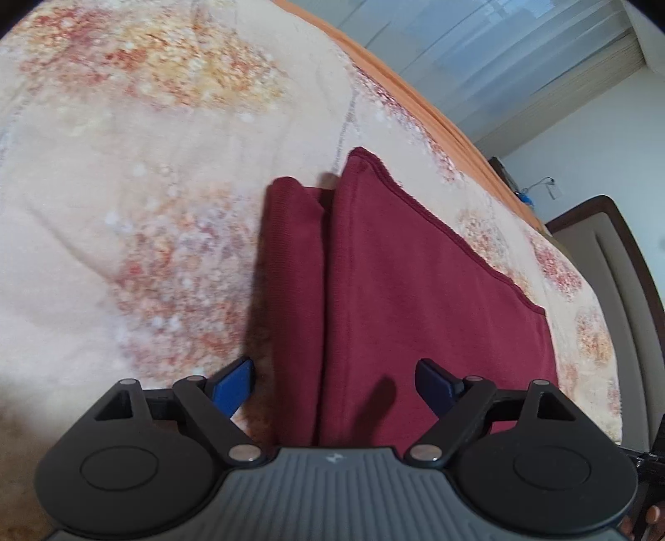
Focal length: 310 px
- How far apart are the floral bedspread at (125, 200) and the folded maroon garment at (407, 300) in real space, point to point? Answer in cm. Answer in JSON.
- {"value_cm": 16.5}
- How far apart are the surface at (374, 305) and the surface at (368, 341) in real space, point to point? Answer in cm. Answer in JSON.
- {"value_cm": 2.2}
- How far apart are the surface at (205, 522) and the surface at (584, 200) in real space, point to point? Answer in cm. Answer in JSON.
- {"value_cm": 233.6}
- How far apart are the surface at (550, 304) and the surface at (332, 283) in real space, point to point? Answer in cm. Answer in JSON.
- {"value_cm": 59.5}
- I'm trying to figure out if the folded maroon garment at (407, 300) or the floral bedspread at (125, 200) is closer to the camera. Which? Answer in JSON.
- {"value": "floral bedspread"}
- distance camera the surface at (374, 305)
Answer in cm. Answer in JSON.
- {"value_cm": 16.9}
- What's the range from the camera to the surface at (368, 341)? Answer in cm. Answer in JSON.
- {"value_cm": 15.7}
